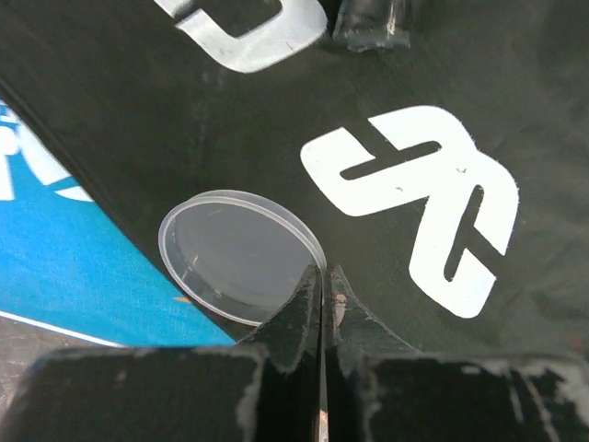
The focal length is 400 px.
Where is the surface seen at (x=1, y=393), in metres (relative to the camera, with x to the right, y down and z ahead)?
(-0.198, 0.117, 0.286)

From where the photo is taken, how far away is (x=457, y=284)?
18.4 cm

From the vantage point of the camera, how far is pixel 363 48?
0.527 ft

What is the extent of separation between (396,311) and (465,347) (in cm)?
3.9

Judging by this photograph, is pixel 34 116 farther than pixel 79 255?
No

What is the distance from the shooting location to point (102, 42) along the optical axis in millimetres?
171

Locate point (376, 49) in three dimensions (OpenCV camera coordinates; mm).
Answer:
(35, -72, 165)

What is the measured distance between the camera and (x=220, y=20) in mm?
167

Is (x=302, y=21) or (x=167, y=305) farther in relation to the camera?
(x=167, y=305)

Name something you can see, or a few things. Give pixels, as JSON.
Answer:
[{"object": "clear round lid", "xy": [232, 253]}]

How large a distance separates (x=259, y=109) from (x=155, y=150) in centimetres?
4.9

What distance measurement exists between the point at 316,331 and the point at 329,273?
4.5cm

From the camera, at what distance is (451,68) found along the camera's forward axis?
165mm

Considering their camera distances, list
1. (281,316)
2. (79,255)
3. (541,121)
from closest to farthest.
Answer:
(281,316) < (541,121) < (79,255)

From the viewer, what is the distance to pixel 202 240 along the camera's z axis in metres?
0.17

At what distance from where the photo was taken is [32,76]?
175 mm

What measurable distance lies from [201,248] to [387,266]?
3.38 inches

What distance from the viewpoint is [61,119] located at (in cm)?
18.0
